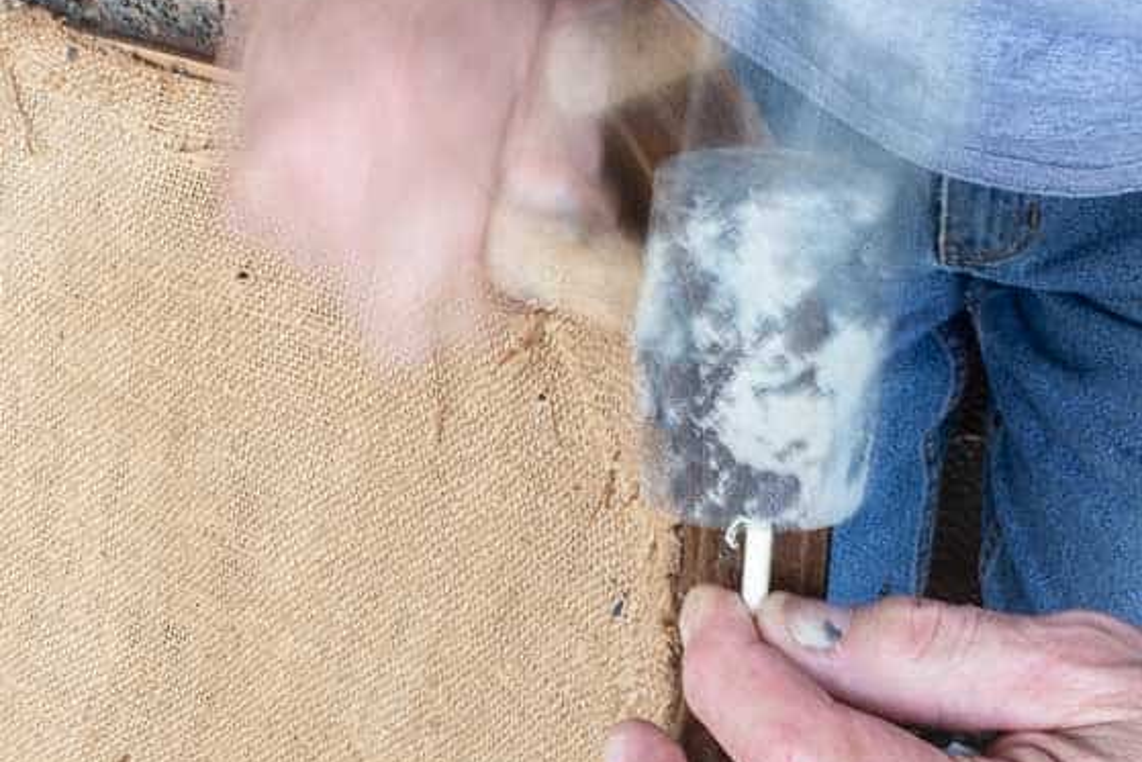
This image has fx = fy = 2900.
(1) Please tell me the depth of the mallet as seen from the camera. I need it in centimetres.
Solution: Approximately 70.1 cm.
